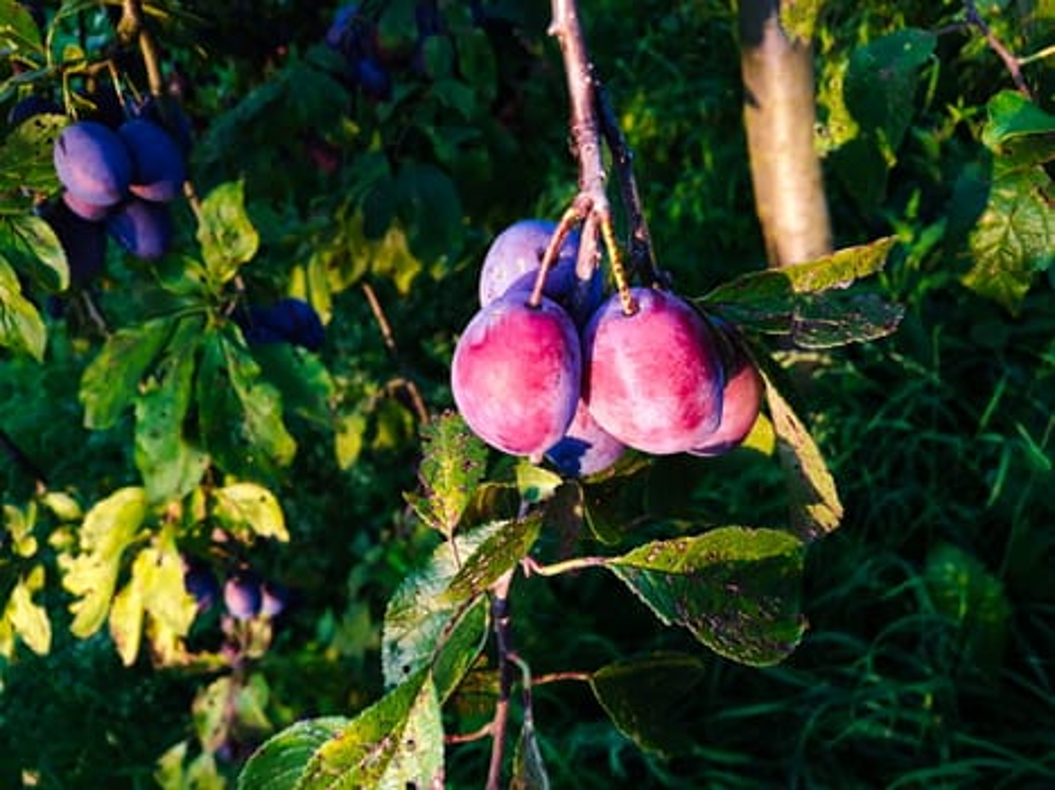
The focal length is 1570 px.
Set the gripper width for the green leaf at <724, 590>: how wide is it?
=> Probably around 3.7 centimeters.
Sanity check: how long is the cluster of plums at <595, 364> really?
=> My estimate is 8.5 centimeters.
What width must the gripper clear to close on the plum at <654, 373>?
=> Around 3.9 centimeters, I'd say.
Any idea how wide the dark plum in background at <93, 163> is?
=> Close to 3.8 centimeters.
